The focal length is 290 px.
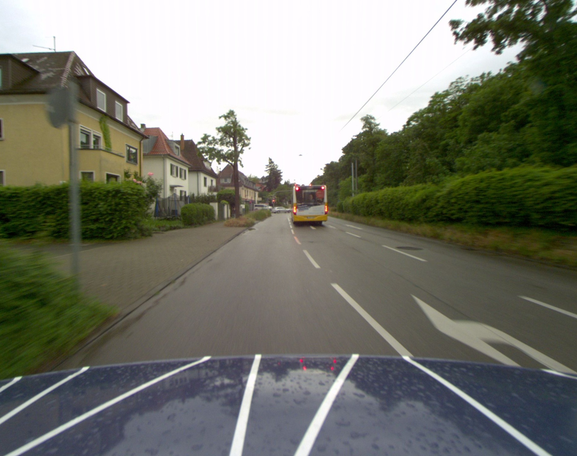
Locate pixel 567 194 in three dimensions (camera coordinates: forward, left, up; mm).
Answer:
(7778, -6725, 842)

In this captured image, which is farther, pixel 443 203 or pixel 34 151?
pixel 34 151

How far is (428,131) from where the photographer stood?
30410 mm

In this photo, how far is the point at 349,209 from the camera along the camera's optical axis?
33747 mm

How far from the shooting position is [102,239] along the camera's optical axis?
11844 mm

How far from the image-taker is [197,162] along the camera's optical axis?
140ft

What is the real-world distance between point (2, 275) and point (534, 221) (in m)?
12.0

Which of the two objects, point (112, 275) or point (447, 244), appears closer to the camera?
point (112, 275)

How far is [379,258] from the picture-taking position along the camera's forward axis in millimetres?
8771

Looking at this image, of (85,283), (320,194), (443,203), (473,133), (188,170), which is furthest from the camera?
(188,170)

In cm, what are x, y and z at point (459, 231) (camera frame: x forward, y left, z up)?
(1242, -677, -11)

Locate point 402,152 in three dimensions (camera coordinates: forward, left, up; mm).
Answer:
(35170, -13192, 8978)

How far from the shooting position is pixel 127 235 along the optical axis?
1179cm

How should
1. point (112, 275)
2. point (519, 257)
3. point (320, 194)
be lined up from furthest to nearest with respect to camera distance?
point (320, 194), point (519, 257), point (112, 275)

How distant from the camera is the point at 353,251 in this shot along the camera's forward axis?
33.5 ft

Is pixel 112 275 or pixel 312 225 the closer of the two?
pixel 112 275

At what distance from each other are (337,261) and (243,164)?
48.2 feet

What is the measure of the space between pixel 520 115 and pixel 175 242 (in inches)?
935

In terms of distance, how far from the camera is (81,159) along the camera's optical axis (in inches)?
629

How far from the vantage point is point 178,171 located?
3296 centimetres

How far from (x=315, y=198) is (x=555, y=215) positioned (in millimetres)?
14312

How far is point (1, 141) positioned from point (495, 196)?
23950mm

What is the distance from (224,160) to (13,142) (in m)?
12.6
